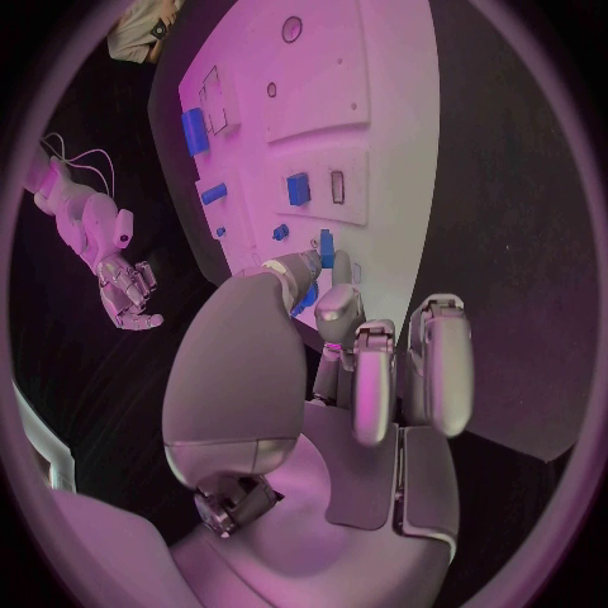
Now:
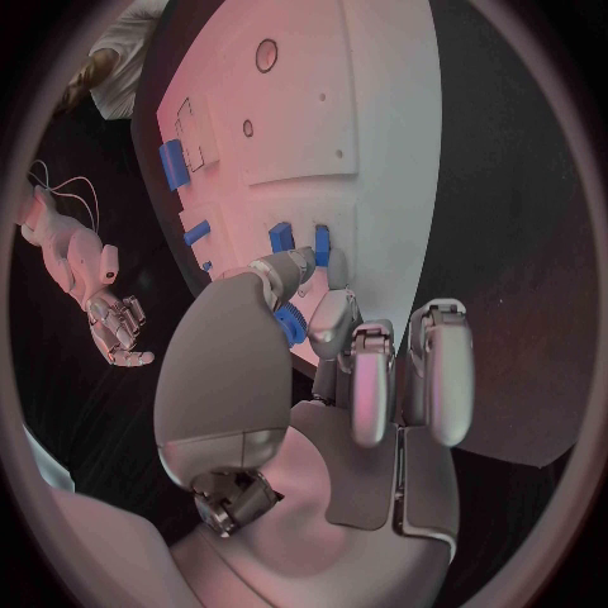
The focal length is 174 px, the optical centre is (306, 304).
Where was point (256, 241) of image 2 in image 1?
[272, 197]
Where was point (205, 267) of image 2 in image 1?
[219, 234]
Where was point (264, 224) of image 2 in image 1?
[281, 178]
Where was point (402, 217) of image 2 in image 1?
[409, 161]
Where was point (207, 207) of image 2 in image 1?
[225, 170]
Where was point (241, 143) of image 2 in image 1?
[264, 104]
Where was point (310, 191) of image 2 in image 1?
[327, 143]
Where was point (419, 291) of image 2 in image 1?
[429, 236]
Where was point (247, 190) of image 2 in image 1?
[267, 148]
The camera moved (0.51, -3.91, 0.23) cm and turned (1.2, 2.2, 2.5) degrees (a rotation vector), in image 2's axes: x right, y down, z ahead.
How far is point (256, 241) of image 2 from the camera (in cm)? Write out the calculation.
Match in image 1: (272, 197)
Lens distortion: too large to triangulate
Depth by eye ≈ 18.9 cm
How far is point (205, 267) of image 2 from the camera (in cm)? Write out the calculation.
Match in image 1: (219, 234)
Lens distortion: too large to triangulate
Depth by eye ≈ 27.7 cm
